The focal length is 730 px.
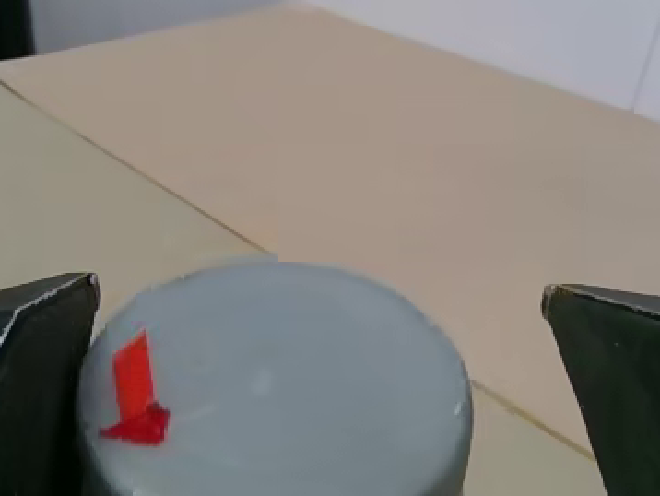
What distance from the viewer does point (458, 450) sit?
0.079 metres

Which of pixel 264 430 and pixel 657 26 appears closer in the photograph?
pixel 264 430

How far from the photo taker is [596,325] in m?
0.092

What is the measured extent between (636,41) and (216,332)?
66.0 cm

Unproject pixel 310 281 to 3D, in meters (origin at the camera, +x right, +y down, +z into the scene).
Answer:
(-0.003, 0.004, 0.093)

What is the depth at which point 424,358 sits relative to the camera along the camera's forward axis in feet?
0.280

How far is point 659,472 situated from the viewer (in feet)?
0.260

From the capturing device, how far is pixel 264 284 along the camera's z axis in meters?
0.092

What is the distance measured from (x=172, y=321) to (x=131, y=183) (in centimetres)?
40.1

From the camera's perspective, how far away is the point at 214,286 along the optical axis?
9.0cm

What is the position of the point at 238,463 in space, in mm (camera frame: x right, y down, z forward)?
(-9, 20, 69)

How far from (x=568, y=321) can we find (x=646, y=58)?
62.5 centimetres

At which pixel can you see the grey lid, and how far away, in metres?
[277, 426], 0.073 metres

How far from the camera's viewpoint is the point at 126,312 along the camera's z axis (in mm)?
85

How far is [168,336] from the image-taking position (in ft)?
0.268

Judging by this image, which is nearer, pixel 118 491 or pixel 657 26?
pixel 118 491
